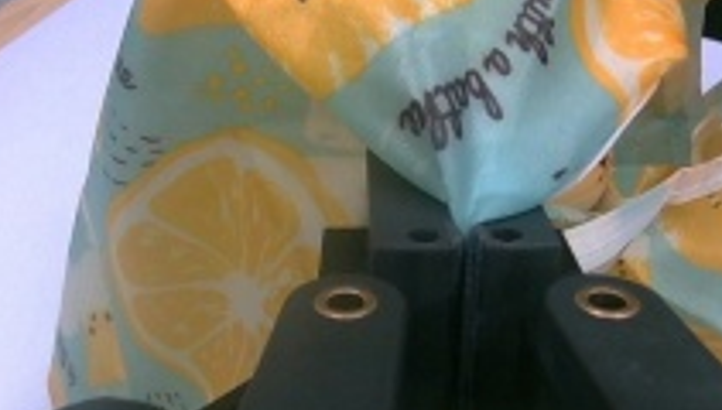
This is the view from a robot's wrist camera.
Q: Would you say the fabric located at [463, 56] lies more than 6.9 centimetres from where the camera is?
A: yes
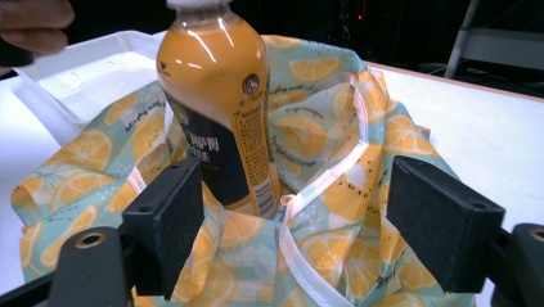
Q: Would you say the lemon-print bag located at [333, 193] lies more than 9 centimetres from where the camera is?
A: yes
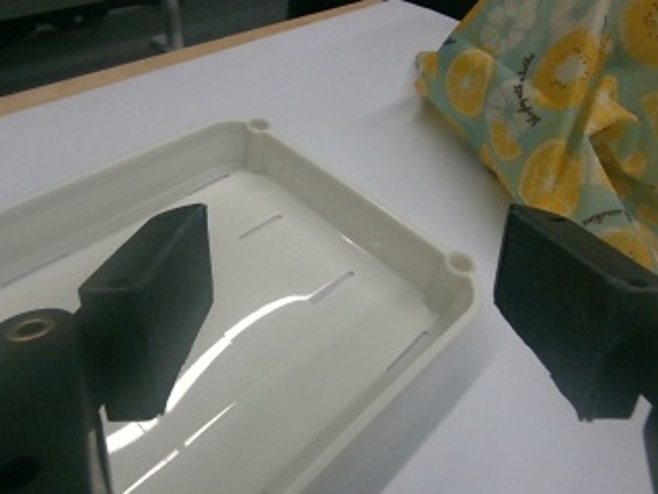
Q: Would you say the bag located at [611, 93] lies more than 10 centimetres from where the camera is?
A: yes
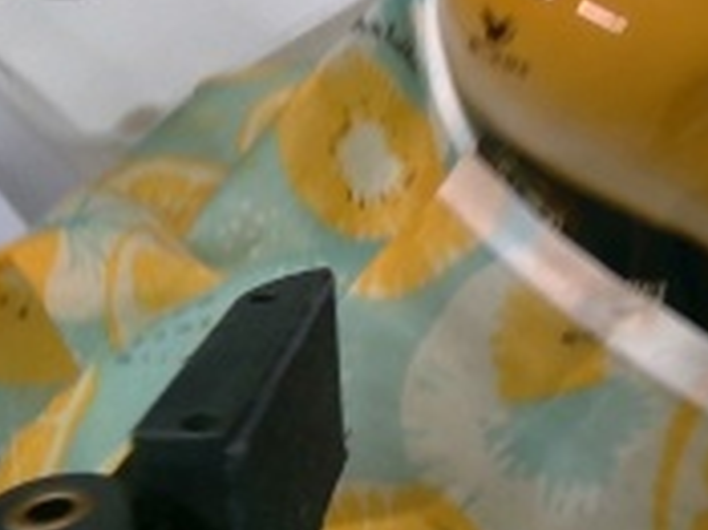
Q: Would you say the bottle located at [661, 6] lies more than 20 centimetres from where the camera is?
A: no
